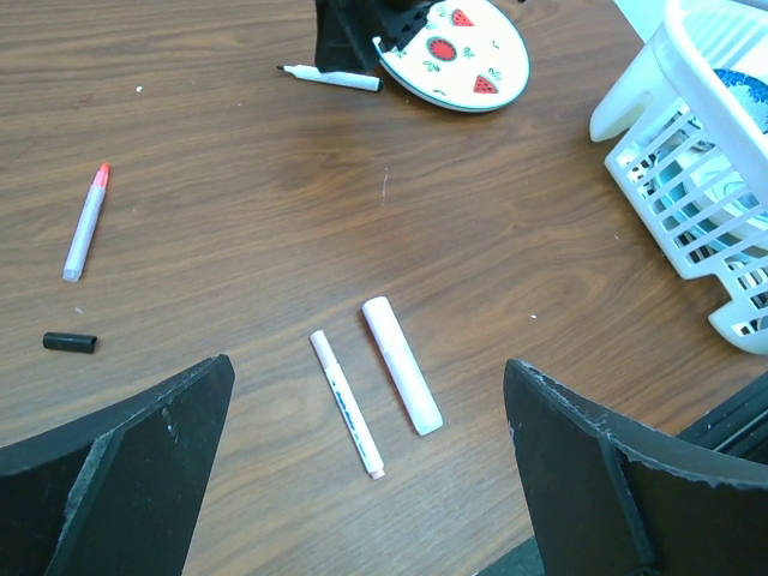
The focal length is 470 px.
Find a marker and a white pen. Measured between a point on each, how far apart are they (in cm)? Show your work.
Marker: pixel (78, 251), depth ≈ 34.7 cm
White pen: pixel (369, 455), depth ≈ 35.6 cm
Gap across the image ≈ 26.7 cm
Depth gap = 35.6 - 34.7 = 0.9 cm
Total distance = sqrt(gap across the image^2 + depth gap^2) = sqrt(26.7^2 + 0.9^2) = 26.7 cm
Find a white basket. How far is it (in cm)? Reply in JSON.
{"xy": [700, 201], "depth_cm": 47.8}
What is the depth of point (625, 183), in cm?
53.6
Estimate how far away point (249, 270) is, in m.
0.390
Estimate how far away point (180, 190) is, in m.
0.399
